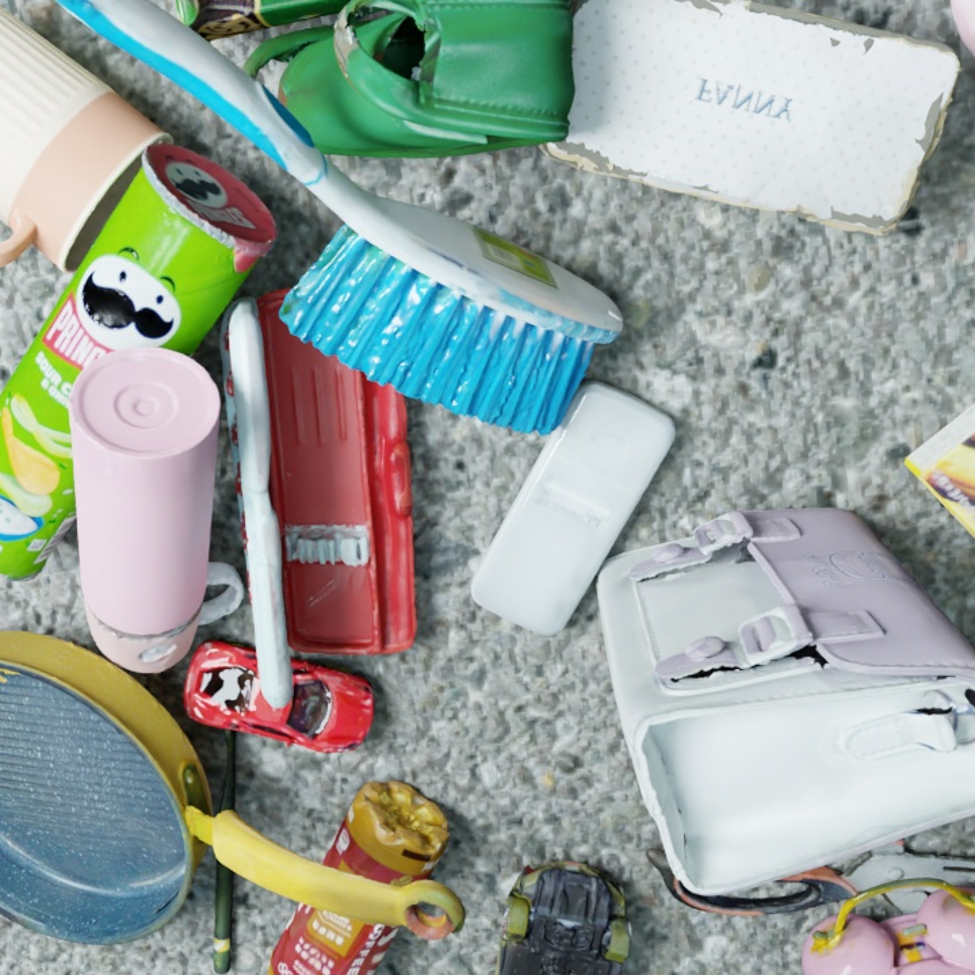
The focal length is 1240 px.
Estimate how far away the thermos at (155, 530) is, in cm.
61.4
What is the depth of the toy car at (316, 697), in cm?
69.0
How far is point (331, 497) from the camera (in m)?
0.57
